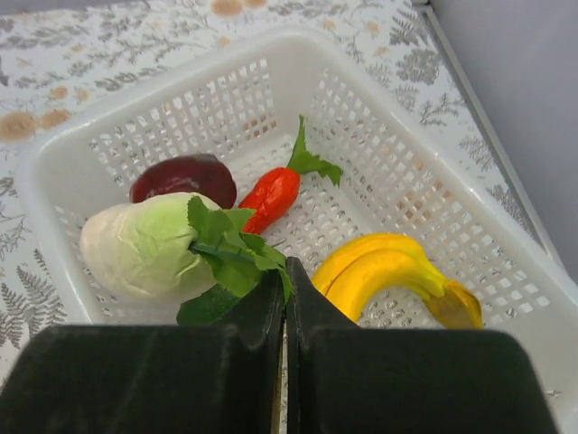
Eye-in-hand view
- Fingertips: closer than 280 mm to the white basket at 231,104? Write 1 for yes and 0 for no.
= 1
